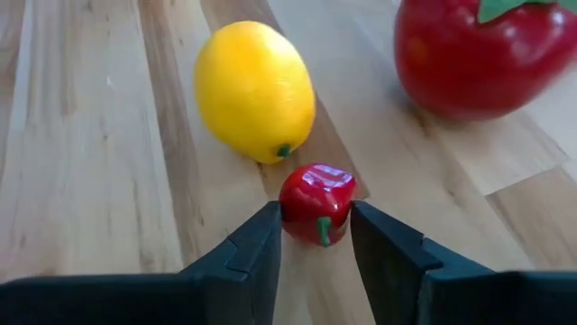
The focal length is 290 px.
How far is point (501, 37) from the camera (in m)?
0.096
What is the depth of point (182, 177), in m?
0.146
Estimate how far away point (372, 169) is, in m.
0.138
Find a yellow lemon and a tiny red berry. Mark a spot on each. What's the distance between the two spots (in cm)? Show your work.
Yellow lemon: pixel (254, 89), depth: about 11.4 cm
Tiny red berry: pixel (315, 203), depth: about 10.5 cm
Gap in the image plane: about 4.9 cm
Depth gap = 11.4 - 10.5 = 0.9 cm
Distance = sqrt(gap in the image plane^2 + depth gap^2) = sqrt(4.9^2 + 0.9^2) = 5.0 cm
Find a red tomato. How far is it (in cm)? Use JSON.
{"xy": [478, 56], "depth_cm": 10.1}
